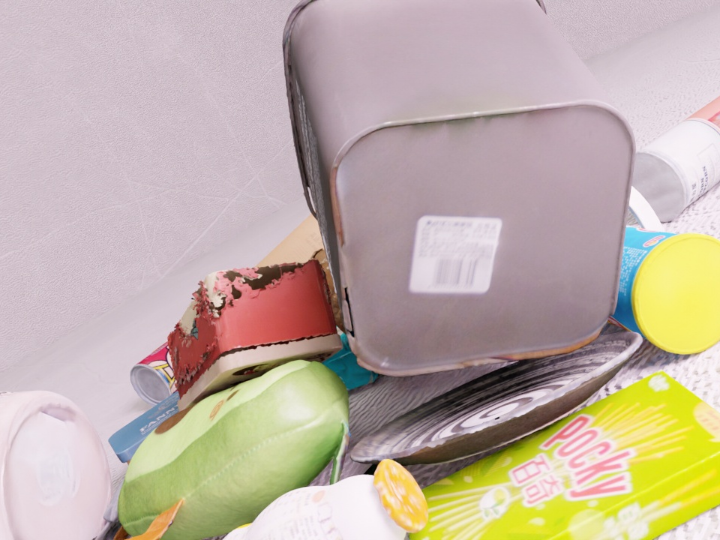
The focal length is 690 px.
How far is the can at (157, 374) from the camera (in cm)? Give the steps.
Endpoints: (164, 343), (177, 401)
Real size ~ 7.6 cm
Size in the image = sqrt((177 - 164)**2 + (401 - 343)**2) = 59 px
Distance = focal length * real size / size in the image = 690 * 7.6 / 59 = 88.9 cm
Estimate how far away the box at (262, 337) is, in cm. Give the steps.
Endpoints: (168, 352), (329, 293)
Real size ~ 12.6 cm
Size in the image = sqrt((329 - 168)**2 + (352 - 293)**2) = 171 px
Distance = focal length * real size / size in the image = 690 * 12.6 / 171 = 50.8 cm
